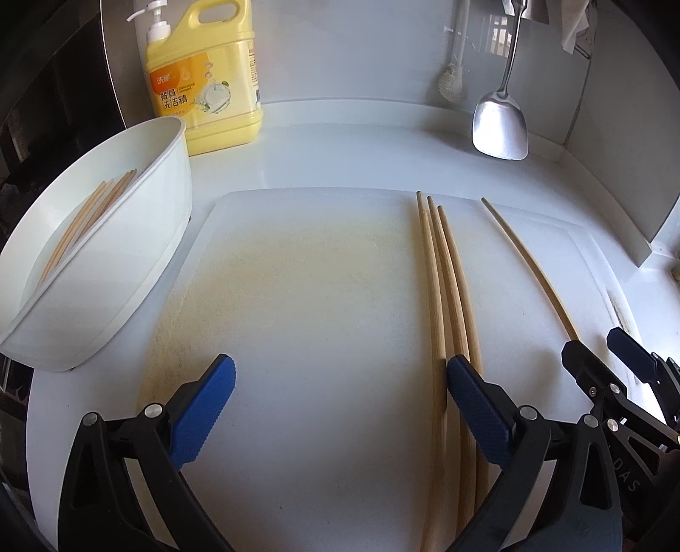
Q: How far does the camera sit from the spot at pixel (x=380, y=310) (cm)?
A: 13.3
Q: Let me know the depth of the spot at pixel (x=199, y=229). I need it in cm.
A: 18.6
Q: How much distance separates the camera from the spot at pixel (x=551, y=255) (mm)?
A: 163
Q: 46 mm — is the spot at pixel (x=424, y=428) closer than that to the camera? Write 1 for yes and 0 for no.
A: 0
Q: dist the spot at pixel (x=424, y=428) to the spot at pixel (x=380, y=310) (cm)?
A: 6.3
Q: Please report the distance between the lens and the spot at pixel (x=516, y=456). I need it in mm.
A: 45
